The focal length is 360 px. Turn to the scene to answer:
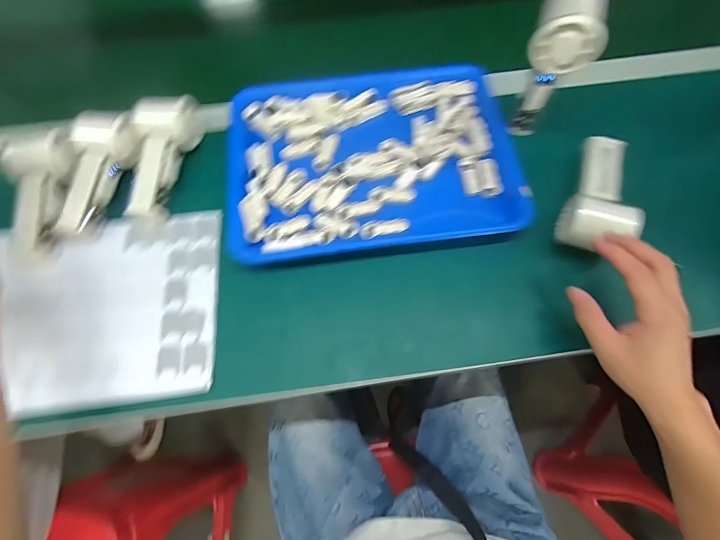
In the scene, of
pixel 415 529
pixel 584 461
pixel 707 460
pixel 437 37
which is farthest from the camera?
pixel 584 461

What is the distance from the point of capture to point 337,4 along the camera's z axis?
2.411 ft

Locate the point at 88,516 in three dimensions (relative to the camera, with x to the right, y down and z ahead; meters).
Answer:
(-0.401, 0.364, 0.537)

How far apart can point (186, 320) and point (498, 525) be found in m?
0.431

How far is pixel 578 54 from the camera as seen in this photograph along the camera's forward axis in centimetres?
35.3

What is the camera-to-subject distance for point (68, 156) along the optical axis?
0.421 metres

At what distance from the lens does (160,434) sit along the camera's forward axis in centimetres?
98.1

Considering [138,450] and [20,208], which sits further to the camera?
[138,450]

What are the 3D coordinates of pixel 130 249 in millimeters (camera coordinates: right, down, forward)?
(-264, -24, 419)

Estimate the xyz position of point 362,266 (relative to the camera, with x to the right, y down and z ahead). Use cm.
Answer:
(0.2, -0.4, 38.8)

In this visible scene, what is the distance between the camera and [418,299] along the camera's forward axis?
1.253 feet

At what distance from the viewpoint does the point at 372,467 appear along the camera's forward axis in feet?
1.659

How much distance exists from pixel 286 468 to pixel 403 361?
0.247 m

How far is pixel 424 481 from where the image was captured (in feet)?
1.571

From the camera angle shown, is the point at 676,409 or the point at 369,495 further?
the point at 369,495

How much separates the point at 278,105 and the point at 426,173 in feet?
0.695

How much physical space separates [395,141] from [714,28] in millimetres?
1476

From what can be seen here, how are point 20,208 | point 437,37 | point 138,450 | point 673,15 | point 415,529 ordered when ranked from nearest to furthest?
point 20,208 < point 415,529 < point 437,37 < point 138,450 < point 673,15

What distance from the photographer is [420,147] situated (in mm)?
443

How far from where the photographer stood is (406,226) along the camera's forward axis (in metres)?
0.411

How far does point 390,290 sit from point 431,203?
0.398ft

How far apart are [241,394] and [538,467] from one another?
0.899m
